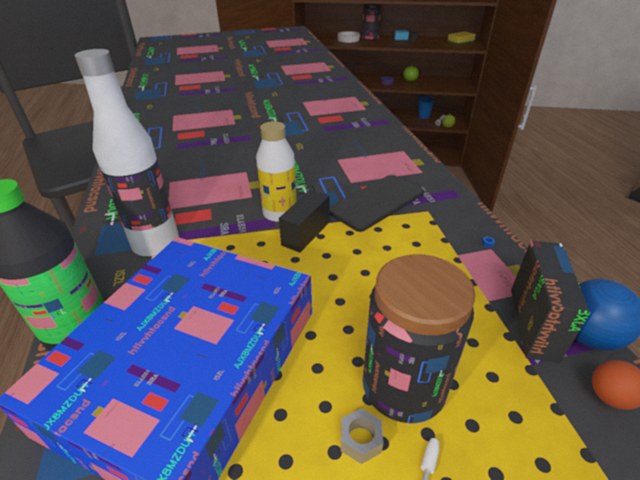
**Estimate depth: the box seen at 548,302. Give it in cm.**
35.6 cm

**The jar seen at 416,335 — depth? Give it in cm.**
27.7 cm

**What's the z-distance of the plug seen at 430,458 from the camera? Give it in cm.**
31.6 cm

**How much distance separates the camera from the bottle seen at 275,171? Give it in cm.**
52.4 cm

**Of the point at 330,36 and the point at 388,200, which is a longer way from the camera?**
the point at 330,36

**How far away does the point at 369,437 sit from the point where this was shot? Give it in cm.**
33.8 cm

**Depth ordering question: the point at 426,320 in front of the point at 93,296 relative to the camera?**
yes

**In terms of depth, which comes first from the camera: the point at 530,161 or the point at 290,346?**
the point at 290,346

